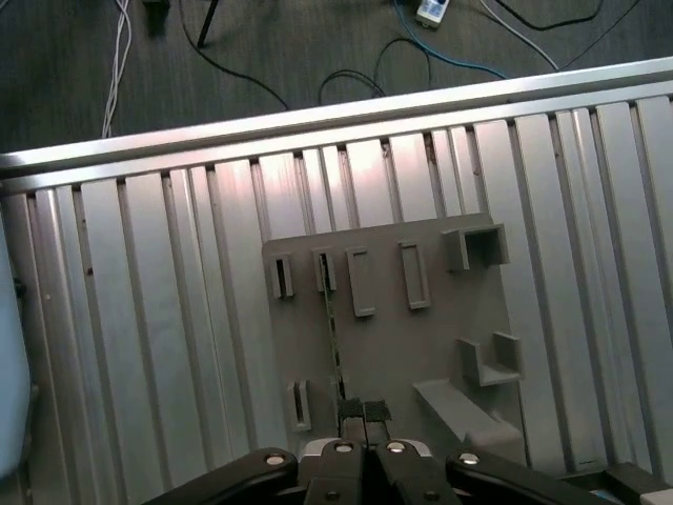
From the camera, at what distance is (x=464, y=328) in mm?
367

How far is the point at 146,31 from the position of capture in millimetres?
1206

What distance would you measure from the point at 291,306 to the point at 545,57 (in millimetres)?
1303

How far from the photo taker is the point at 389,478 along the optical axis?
0.10 metres

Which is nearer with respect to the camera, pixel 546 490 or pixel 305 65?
pixel 546 490

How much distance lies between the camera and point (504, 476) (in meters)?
0.11

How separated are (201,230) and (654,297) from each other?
1.373ft

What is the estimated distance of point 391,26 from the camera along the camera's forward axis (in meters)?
1.23

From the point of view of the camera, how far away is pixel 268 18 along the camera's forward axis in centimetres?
121.8

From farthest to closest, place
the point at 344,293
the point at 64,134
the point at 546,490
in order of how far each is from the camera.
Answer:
the point at 64,134 → the point at 344,293 → the point at 546,490

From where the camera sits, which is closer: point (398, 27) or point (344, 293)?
point (344, 293)

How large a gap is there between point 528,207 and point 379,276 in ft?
0.51

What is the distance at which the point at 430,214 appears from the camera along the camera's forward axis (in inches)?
14.80

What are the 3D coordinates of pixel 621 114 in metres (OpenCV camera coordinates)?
(0.269, -0.135, 0.386)

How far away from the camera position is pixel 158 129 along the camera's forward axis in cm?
120.0

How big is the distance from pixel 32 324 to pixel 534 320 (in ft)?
1.46

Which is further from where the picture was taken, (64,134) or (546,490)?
(64,134)

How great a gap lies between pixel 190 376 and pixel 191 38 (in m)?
1.16

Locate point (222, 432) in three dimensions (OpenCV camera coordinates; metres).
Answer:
(-0.098, 0.153, 0.363)

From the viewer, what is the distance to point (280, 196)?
37.3cm

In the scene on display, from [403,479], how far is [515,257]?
12.61 inches

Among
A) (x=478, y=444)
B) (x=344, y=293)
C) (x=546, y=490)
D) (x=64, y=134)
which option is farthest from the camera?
(x=64, y=134)

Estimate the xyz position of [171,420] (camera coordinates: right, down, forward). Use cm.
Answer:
(-14.2, 14.1, 36.2)
